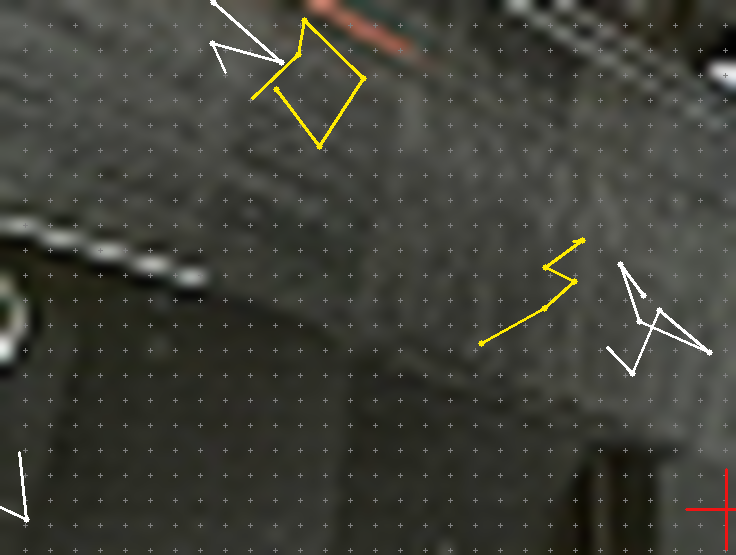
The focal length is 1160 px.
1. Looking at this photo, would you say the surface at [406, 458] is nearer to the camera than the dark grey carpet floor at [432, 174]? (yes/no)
yes
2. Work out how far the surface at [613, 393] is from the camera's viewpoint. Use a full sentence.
The distance from the camera to the surface at [613, 393] comes out to 979 millimetres.
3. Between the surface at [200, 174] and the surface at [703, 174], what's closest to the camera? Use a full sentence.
Out of the surface at [200, 174] and the surface at [703, 174], closest to the camera is the surface at [200, 174].
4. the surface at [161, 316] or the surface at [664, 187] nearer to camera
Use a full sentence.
Depth-wise, of the surface at [161, 316] and the surface at [664, 187], the nearer is the surface at [161, 316].
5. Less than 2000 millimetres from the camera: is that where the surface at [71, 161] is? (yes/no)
yes
